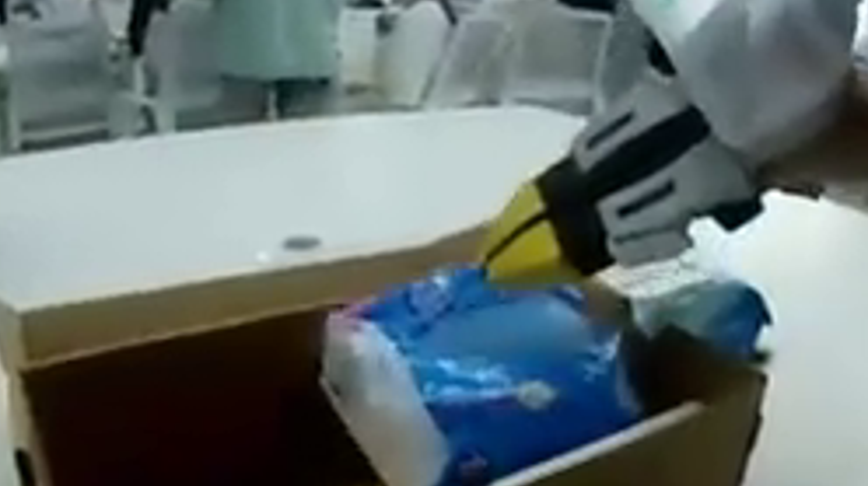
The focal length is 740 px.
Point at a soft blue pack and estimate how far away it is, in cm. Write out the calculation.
Location: (467, 382)
Opposite edges: (352, 429), (588, 322)
Span in the image = sqrt((588 - 352)**2 + (429 - 322)**2) = 259 px
True span ~ 11.3 cm
Depth = focal length * true span / span in the image = 740 * 11.3 / 259 = 32.3 cm
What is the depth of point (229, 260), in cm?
62.5
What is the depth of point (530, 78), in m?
3.15
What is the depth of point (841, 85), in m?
0.24
